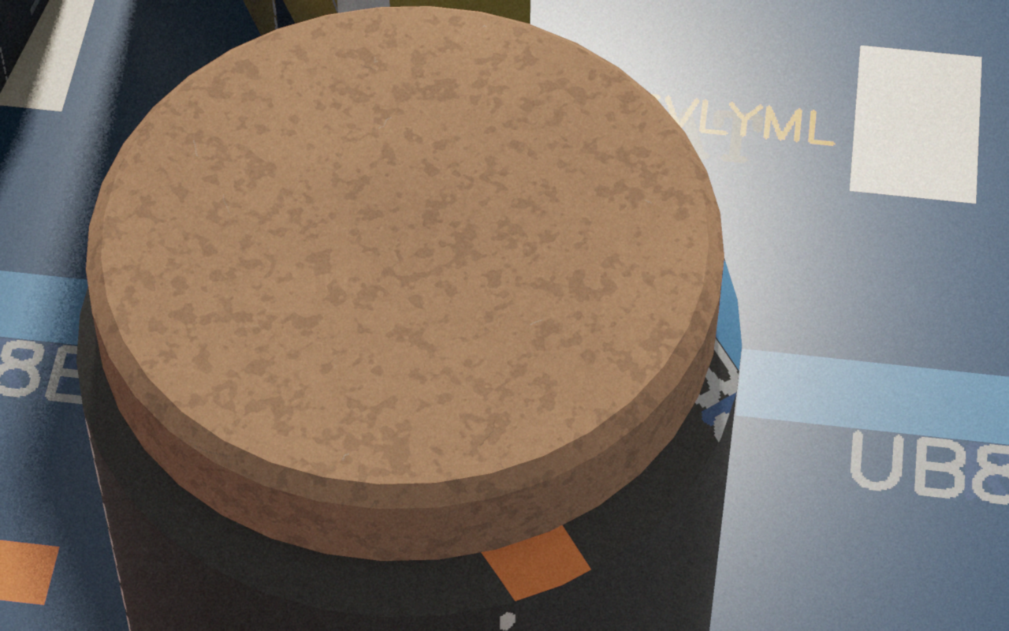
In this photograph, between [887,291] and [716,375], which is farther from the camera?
[887,291]

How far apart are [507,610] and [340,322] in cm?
3.9

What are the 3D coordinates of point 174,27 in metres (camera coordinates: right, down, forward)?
(-0.066, -0.057, 0.563)

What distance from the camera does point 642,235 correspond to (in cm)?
33.7

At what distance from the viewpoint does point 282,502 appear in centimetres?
32.0

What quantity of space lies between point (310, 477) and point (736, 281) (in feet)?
0.719

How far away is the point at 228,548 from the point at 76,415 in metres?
0.181

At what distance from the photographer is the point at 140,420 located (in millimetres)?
329

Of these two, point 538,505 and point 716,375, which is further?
point 716,375

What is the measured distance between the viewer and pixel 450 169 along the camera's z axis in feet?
1.126

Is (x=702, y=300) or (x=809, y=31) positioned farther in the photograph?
(x=809, y=31)

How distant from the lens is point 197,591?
34.1 centimetres

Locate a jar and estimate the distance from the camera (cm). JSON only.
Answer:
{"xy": [411, 339], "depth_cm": 32.8}

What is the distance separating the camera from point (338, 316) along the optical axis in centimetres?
33.0

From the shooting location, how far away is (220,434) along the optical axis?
0.320 m

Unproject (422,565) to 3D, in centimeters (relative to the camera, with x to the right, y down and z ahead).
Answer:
(-1.0, 2.9, 32.8)

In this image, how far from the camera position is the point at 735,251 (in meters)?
0.529

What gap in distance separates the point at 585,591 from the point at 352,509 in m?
0.034
